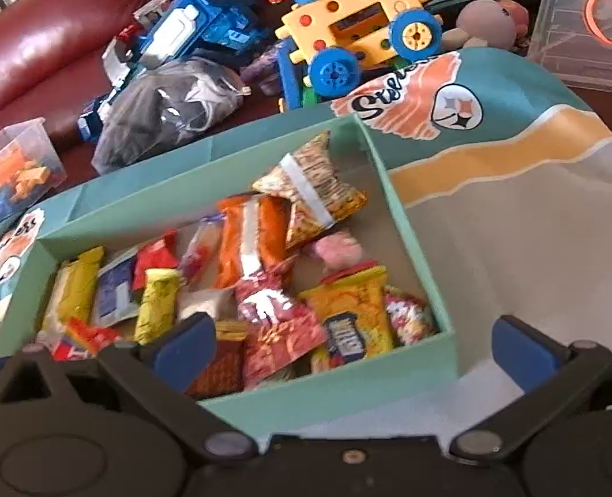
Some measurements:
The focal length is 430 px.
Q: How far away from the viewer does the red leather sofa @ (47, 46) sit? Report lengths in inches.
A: 36.2 inches.
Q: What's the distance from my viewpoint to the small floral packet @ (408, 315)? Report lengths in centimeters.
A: 24.6 centimeters.
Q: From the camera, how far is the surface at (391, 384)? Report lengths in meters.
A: 0.222 meters.
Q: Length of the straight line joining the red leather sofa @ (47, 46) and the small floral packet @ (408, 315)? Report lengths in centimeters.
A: 117.4 centimeters.
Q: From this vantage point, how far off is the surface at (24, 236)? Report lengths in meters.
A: 0.555 meters.
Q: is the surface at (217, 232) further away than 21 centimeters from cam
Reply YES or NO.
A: YES.
